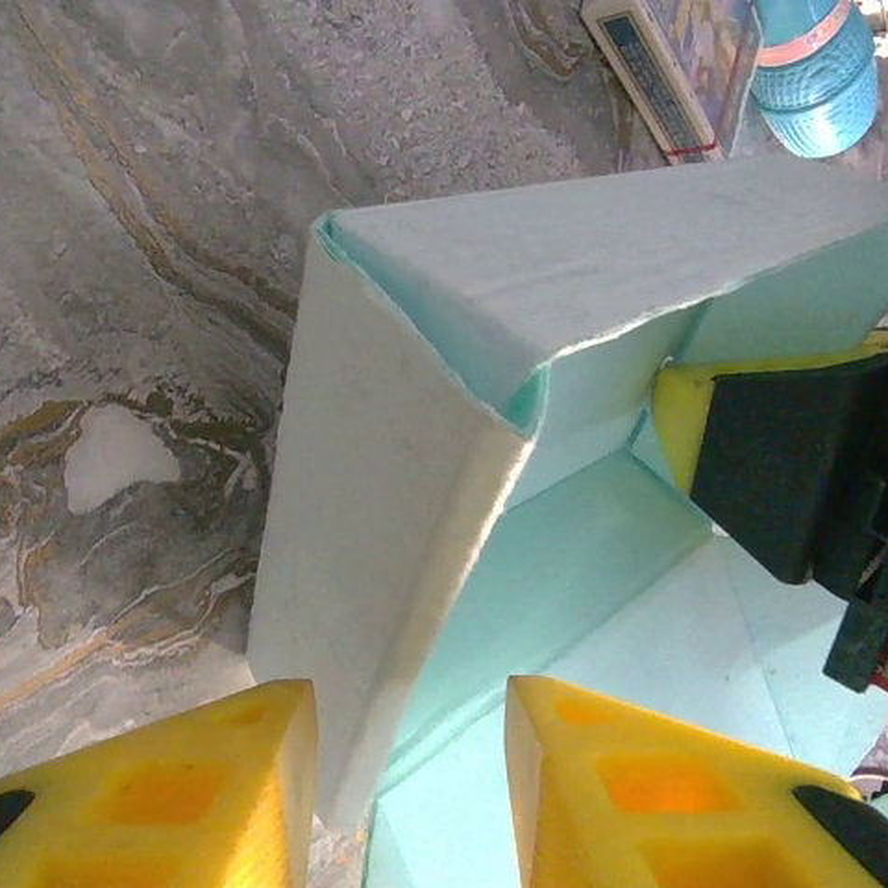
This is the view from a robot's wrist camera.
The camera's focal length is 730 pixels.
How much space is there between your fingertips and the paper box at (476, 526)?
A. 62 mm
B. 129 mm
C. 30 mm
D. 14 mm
C
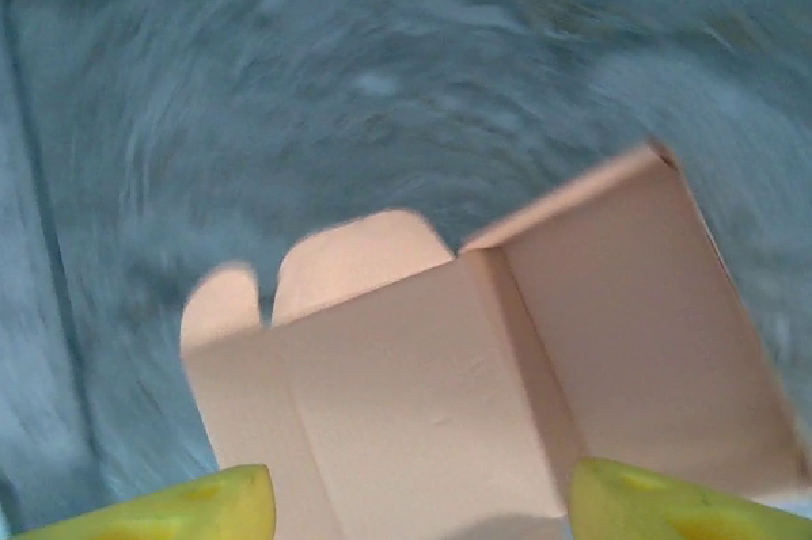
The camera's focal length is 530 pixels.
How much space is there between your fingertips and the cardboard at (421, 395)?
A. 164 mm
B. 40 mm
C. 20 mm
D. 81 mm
A
